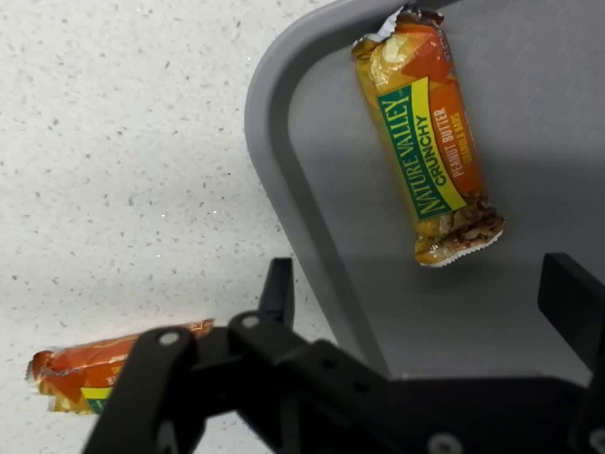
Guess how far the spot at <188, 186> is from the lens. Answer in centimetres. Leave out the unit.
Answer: 25.3
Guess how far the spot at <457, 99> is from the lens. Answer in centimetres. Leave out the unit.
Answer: 21.0
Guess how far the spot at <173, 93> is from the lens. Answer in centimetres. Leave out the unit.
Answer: 23.5
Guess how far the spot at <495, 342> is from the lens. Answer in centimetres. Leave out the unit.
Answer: 28.8
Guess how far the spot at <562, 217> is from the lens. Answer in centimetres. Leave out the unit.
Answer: 25.6
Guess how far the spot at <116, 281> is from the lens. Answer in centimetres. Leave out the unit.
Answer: 27.4
